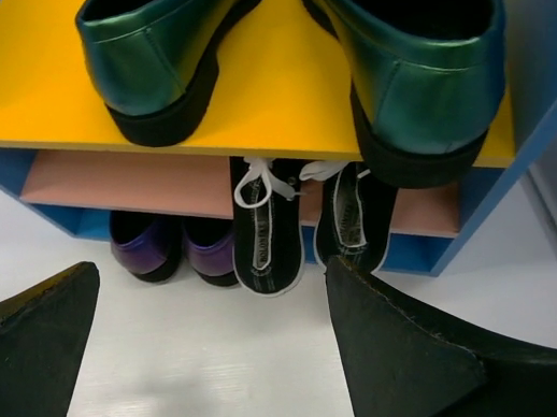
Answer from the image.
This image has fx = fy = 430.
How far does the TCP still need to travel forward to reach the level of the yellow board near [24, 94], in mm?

Estimated 254 millimeters.

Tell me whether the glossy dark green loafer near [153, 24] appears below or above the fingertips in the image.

In the image, the glossy dark green loafer near [153, 24] is above the fingertips.

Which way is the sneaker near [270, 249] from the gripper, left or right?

The answer is right.

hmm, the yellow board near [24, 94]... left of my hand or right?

Left, I think.

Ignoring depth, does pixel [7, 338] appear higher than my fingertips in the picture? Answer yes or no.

No.

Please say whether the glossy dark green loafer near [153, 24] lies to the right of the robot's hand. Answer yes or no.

no

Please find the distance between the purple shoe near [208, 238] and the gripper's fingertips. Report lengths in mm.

That's about 318 millimeters.

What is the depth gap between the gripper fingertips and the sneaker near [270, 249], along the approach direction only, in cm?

11.9 centimeters in the pointing direction.

